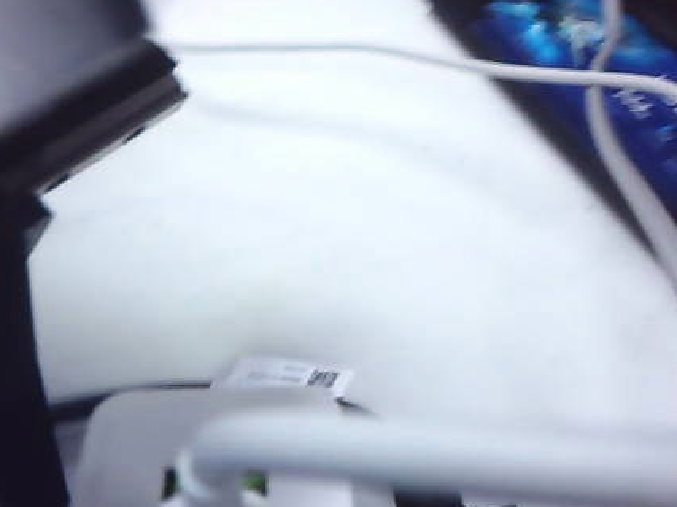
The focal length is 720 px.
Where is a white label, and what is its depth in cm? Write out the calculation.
Location: (251, 372)
Opposite edges: (232, 370), (349, 382)
Size in pixels = sqrt((349 - 232)**2 + (382 - 370)**2) = 118 px
Physical size ~ 3.4 cm
Distance = focal length * physical size / size in pixels = 720 * 3.4 / 118 = 20.7 cm
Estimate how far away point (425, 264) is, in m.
0.232
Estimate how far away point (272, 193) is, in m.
0.254
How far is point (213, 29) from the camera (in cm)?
31.3
